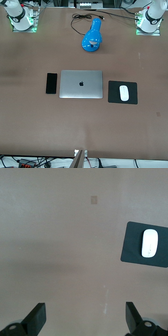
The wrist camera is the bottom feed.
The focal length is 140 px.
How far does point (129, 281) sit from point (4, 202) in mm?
582

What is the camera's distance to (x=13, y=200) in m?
0.528

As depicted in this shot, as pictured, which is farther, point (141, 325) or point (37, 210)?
point (37, 210)

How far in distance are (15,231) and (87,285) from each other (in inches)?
14.24

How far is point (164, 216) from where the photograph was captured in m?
0.505

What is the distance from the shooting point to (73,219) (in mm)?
528

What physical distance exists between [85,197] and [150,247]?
314mm

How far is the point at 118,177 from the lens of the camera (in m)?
0.489

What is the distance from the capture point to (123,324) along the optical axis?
606 mm

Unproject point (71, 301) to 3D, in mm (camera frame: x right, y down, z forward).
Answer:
(-55, 217, 597)

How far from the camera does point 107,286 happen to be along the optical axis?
0.574 m

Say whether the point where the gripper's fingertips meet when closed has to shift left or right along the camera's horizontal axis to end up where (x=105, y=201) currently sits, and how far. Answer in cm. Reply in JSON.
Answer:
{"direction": "right", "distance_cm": 7.8}

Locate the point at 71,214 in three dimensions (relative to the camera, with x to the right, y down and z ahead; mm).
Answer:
(-48, -142, 525)

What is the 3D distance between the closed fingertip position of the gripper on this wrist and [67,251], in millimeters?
402

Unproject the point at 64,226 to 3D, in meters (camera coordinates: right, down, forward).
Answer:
(-0.074, -0.098, 0.535)

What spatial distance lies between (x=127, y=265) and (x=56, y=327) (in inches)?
17.01

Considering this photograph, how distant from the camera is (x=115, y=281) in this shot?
56.8 centimetres

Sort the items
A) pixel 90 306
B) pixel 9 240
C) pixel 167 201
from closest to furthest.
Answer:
pixel 167 201
pixel 9 240
pixel 90 306

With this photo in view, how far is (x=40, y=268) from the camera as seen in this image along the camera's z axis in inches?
22.63

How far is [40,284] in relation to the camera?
0.590 meters

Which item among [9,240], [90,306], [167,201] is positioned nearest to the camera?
[167,201]

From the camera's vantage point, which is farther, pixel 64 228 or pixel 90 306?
pixel 90 306

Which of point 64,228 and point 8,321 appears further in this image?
point 8,321

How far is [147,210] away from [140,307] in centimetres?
41.7

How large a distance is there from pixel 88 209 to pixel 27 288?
1.369ft

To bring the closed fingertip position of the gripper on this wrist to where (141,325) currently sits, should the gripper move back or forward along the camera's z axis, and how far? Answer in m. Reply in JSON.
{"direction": "back", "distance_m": 0.065}

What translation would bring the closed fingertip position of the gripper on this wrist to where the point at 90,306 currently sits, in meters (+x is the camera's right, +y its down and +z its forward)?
(0.028, 0.179, 0.433)
